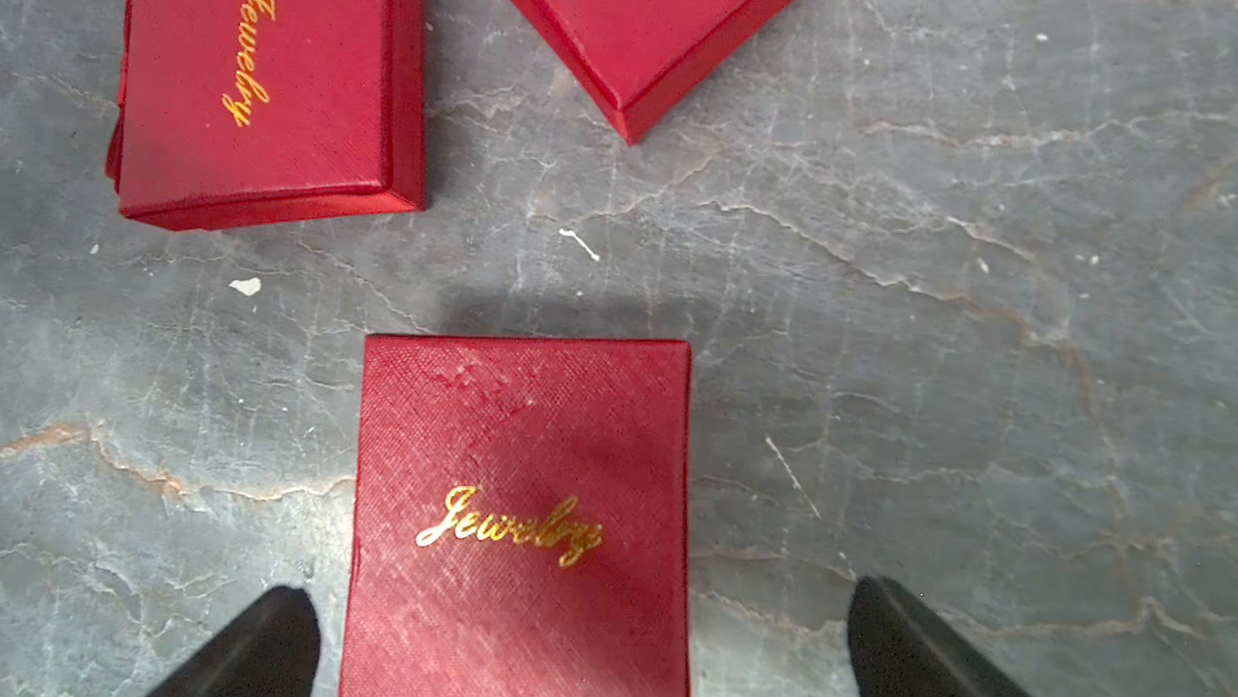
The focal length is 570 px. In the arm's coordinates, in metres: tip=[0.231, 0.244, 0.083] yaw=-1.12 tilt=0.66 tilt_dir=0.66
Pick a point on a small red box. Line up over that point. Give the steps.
Small red box: at (271, 66)
Going straight down, the gripper lands at: (612, 549)
Error right in the image ≈ -0.098 m
Error up in the image ≈ 0.119 m
Image right, in the arm's axes = (cos(yaw), sin(yaw)) = (cos(-1.12), sin(-1.12)) = (0.436, -0.900)
Image up, in the arm's axes = (-sin(yaw), cos(yaw)) = (0.900, 0.436)
Move = error right * image right + error up * image up = -0.098 * (0.436, -0.900) + 0.119 * (0.900, 0.436) = (0.064, 0.140) m
Goal = tip + move = (0.231, 0.244) + (0.064, 0.140) = (0.295, 0.384) m
Distance to move = sqrt(0.064^2 + 0.140^2) = 0.154 m
Lined up before the move (within 0.02 m)? 0.154 >= 0.02, so no
